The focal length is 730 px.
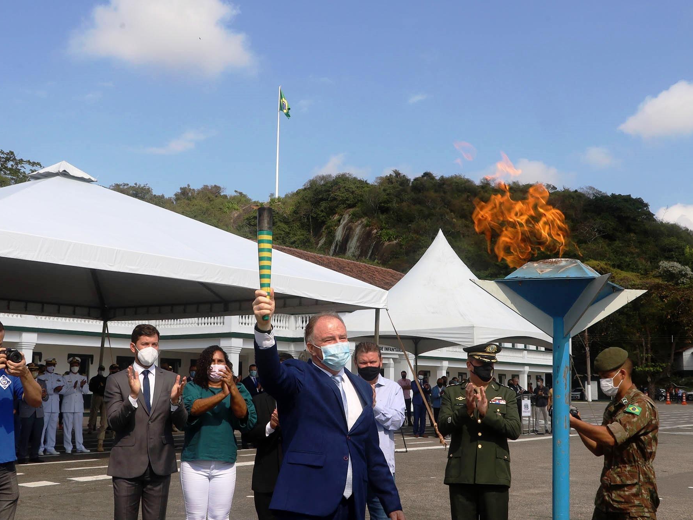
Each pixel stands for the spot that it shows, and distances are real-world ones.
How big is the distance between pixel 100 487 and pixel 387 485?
757 centimetres

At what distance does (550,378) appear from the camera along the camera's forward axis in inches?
2436

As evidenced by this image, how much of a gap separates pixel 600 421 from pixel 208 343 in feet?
55.0

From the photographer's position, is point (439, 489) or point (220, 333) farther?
point (220, 333)

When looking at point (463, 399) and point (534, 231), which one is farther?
point (534, 231)

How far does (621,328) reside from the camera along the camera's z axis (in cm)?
6131

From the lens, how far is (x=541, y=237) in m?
7.96

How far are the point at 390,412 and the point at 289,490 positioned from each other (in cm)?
229

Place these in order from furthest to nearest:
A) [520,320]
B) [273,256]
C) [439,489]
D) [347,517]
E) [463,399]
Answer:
[520,320] > [273,256] > [439,489] > [463,399] > [347,517]

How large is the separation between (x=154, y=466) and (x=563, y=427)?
3.03m

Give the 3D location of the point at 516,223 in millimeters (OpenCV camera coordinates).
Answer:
(1881, -406, 8063)

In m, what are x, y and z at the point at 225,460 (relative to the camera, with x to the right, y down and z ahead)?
(-0.90, 1.49, 5.46)

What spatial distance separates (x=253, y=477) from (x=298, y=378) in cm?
188

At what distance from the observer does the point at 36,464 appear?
12898 millimetres

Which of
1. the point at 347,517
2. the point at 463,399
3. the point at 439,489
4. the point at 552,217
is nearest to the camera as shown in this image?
the point at 347,517

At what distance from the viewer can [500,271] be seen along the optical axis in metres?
58.0

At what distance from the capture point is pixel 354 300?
13.6 m

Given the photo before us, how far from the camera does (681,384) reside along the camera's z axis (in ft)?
213

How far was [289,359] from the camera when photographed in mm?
3996

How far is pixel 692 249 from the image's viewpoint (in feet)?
213

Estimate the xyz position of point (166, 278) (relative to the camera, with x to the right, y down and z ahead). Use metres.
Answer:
(-3.61, 0.38, 14.70)

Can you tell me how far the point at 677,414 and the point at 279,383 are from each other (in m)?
39.1

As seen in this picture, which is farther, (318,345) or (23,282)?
(23,282)
